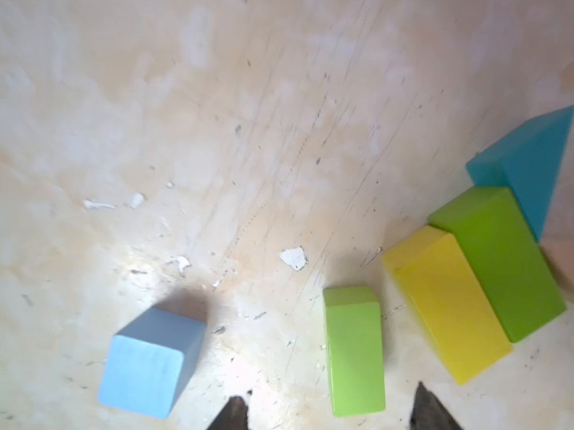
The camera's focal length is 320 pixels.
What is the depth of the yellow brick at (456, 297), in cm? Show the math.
Actual size ≈ 3.1 cm
Endpoints: (418, 319), (479, 284)
Size in the image = sqrt((479 - 418)^2 + (319 - 284)^2) = 70 px
Distance from the camera = focal length * actual size / size in the image = 320 * 3.1 / 70 = 14.2 cm
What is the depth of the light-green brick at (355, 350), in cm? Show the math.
Actual size ≈ 2.5 cm
Endpoints: (327, 353), (382, 349)
Size in the image = sqrt((382 - 327)^2 + (353 - 349)^2) = 55 px
Distance from the camera = focal length * actual size / size in the image = 320 * 2.5 / 55 = 14.5 cm
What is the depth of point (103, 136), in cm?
15.1
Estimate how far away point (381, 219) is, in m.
0.164
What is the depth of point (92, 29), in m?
0.146
